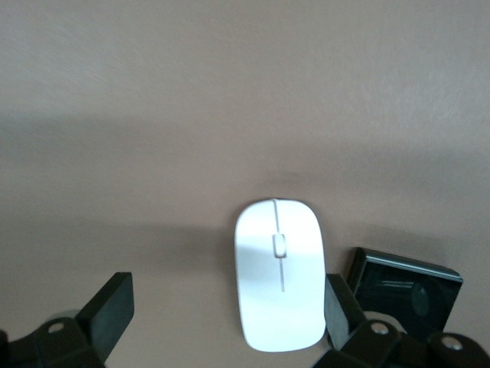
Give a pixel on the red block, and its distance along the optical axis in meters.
no red block in this image
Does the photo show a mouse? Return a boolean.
true
